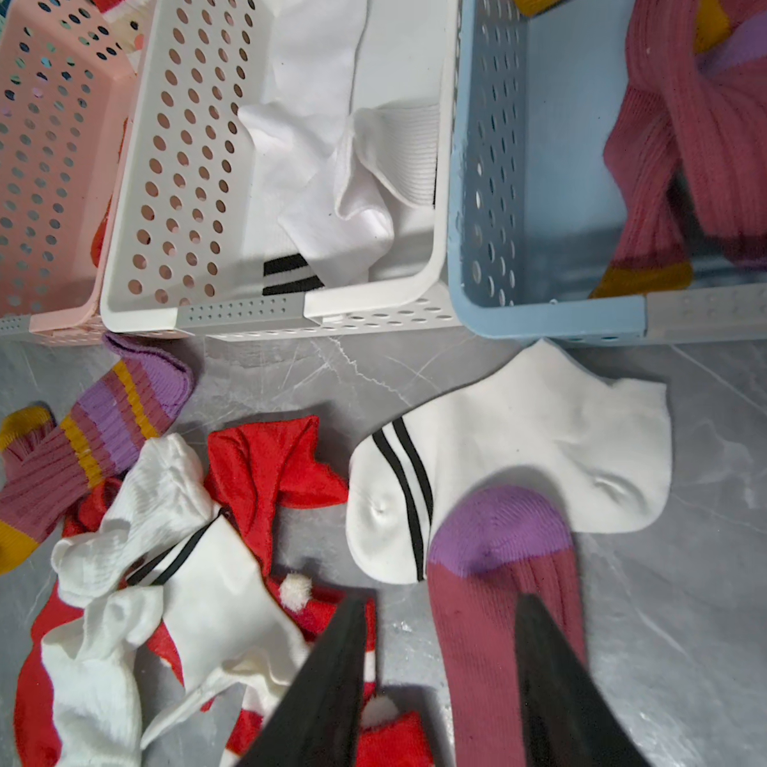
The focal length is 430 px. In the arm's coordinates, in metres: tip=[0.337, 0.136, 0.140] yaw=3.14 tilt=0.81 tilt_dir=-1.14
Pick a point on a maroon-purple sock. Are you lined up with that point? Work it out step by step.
Maroon-purple sock: pixel (503, 544)
Going straight down, the gripper lands at: (533, 552)
Error right in the image ~ -0.013 m
Error up in the image ~ 0.003 m
Image right, in the arm's axes = (cos(yaw), sin(yaw)) = (cos(3.14), sin(3.14)) = (-1.000, 0.002)
Image up, in the arm's axes = (-sin(yaw), cos(yaw)) = (-0.002, -1.000)
Move = error right * image right + error up * image up = -0.013 * (-1.000, 0.002) + 0.003 * (-0.002, -1.000) = (0.013, -0.003) m
New position = tip + move = (0.337, 0.136) + (0.013, -0.003) = (0.350, 0.133) m
Length of the move = sqrt(0.013**2 + (-0.003)**2) = 0.013 m
Lined up (within 0.02 m)? 0.013 < 0.02, so yes
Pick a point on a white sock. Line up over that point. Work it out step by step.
White sock: pixel (563, 433)
Going straight down, the gripper lands at: (533, 552)
Error right in the image ~ 0.016 m
Error up in the image ~ 0.052 m
Image right, in the arm's axes = (cos(yaw), sin(yaw)) = (cos(3.14), sin(3.14)) = (-1.000, 0.002)
Image up, in the arm's axes = (-sin(yaw), cos(yaw)) = (-0.002, -1.000)
Move = error right * image right + error up * image up = 0.016 * (-1.000, 0.002) + 0.052 * (-0.002, -1.000) = (-0.016, -0.052) m
New position = tip + move = (0.337, 0.136) + (-0.016, -0.052) = (0.321, 0.084) m
Length of the move = sqrt((-0.016)**2 + (-0.052)**2) = 0.054 m
Already lined up (within 0.02 m)? 0.054 >= 0.02, so no
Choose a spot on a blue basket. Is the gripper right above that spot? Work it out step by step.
Blue basket: pixel (537, 209)
Going straight down, the gripper lands at: (533, 552)
Error right in the image ~ 0.011 m
Error up in the image ~ 0.167 m
Image right, in the arm's axes = (cos(yaw), sin(yaw)) = (cos(3.14), sin(3.14)) = (-1.000, 0.002)
Image up, in the arm's axes = (-sin(yaw), cos(yaw)) = (-0.002, -1.000)
Move = error right * image right + error up * image up = 0.011 * (-1.000, 0.002) + 0.167 * (-0.002, -1.000) = (-0.011, -0.167) m
New position = tip + move = (0.337, 0.136) + (-0.011, -0.167) = (0.326, -0.031) m
Length of the move = sqrt((-0.011)**2 + (-0.167)**2) = 0.167 m
Lined up (within 0.02 m)? 0.167 >= 0.02, so no
